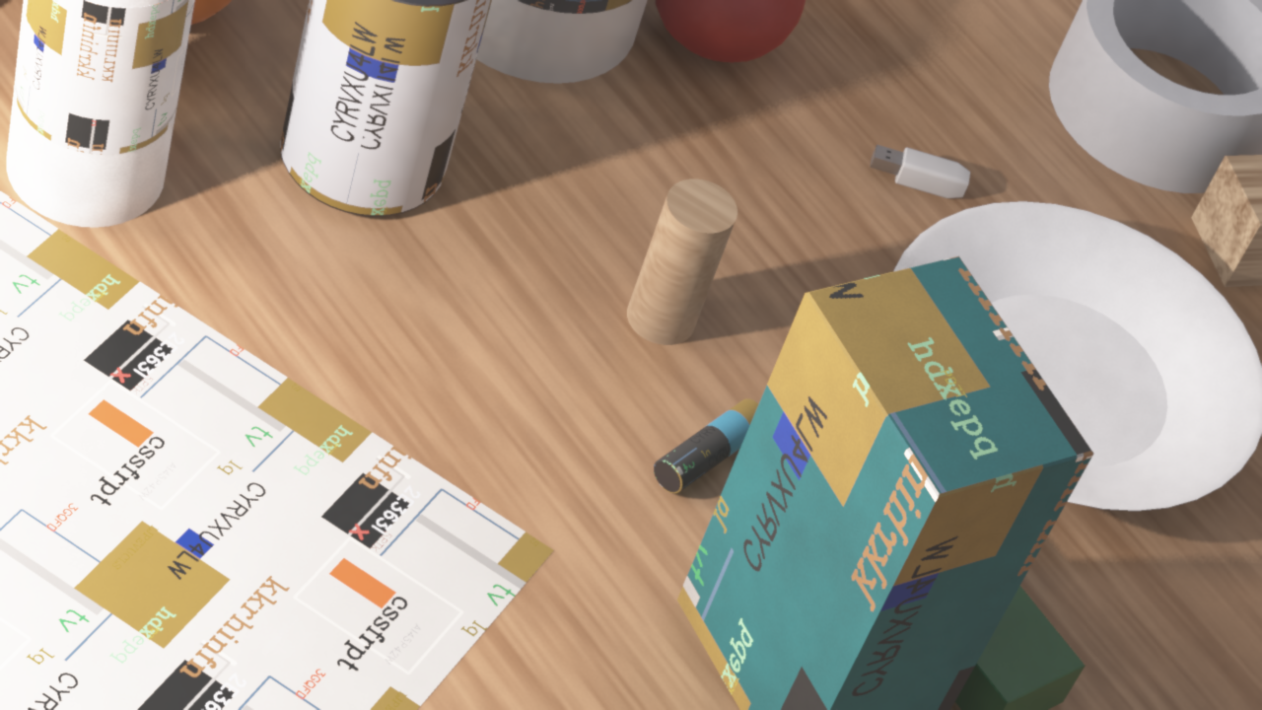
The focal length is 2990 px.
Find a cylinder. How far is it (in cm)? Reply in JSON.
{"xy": [681, 261], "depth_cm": 112.1}
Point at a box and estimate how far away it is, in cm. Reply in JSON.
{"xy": [881, 500], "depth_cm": 93.8}
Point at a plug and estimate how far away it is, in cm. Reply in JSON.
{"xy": [922, 171], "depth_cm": 123.7}
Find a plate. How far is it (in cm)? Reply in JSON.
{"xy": [1116, 345], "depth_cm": 120.8}
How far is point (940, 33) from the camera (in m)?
1.314
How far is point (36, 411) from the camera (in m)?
1.066
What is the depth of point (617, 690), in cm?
104.7
